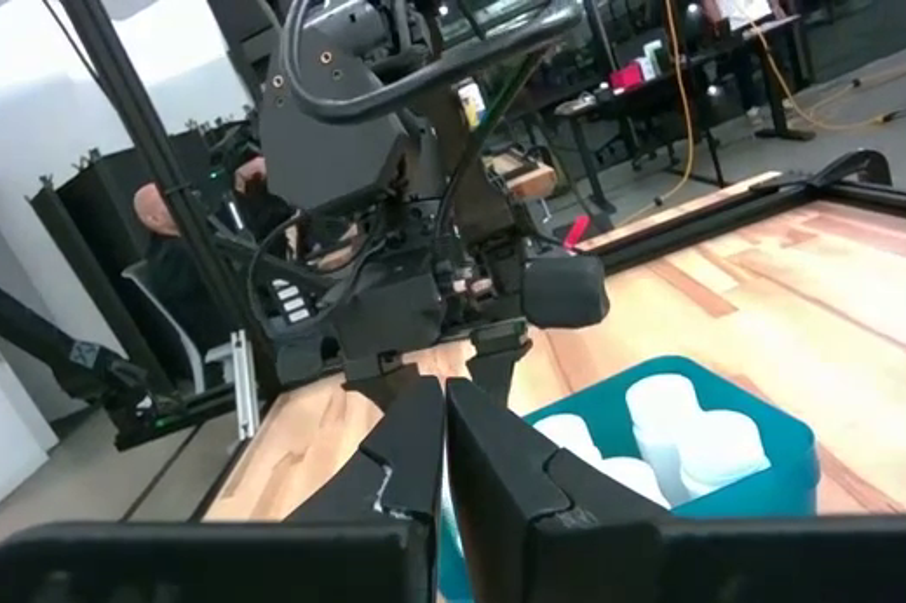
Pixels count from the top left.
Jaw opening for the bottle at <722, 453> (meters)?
0.037 meters.
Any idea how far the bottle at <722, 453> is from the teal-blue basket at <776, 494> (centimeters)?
2.7 centimeters.
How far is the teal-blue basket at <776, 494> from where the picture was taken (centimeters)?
24.8 centimeters.
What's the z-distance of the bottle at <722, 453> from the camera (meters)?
0.256 meters.
